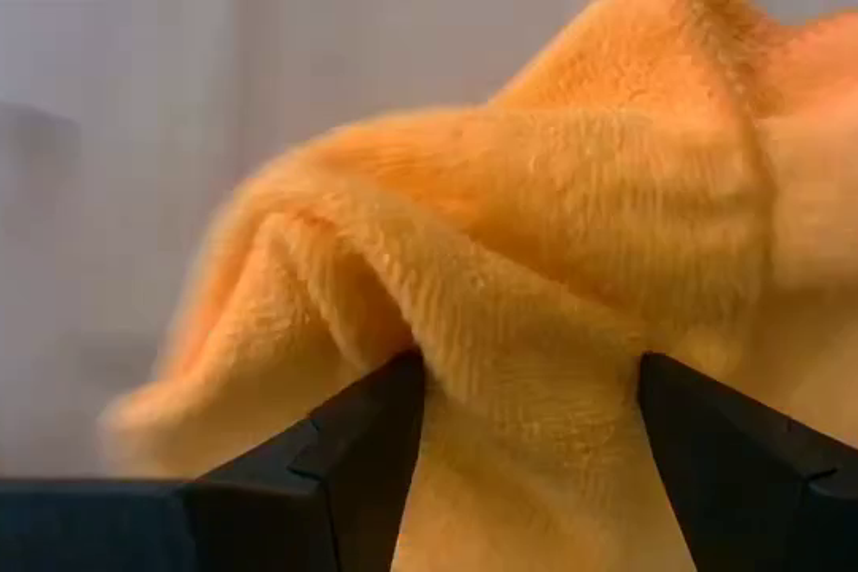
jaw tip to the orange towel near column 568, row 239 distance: 1.2 in.
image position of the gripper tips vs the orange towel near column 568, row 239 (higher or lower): Lower.
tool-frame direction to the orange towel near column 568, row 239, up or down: Up.
